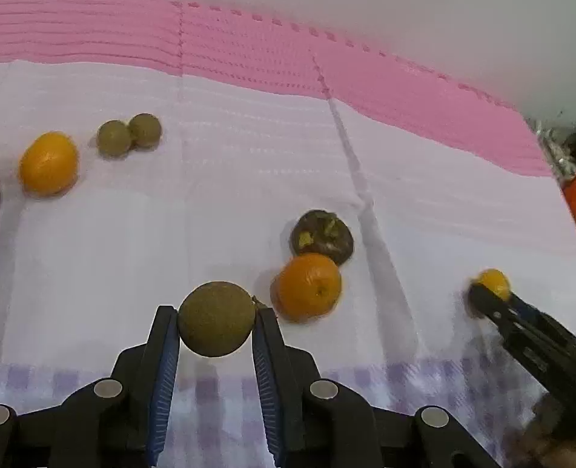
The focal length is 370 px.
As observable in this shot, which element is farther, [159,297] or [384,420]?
[159,297]

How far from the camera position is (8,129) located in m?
0.204

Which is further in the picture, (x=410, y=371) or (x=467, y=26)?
(x=467, y=26)

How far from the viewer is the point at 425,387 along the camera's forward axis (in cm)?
22.2

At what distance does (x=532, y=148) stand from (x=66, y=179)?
2.139 feet

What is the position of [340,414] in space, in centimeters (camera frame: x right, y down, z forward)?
(1.2, 3.7, 7.1)

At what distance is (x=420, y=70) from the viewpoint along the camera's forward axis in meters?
0.493

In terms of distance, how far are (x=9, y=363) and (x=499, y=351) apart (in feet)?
1.239

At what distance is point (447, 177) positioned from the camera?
15.23 inches

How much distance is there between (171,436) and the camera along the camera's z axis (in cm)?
16.5

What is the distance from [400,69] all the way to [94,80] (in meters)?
0.393

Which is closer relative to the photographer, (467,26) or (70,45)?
(70,45)

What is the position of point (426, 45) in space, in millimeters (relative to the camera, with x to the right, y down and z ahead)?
(215, -268, 473)

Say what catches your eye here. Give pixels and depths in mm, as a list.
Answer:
- brown-green round fruit [215,320]: 112 mm
- table [424,187]: 355 mm

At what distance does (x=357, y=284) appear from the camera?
26.0 cm

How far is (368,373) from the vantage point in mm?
233

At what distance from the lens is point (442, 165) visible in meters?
0.396

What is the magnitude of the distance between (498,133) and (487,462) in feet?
1.899
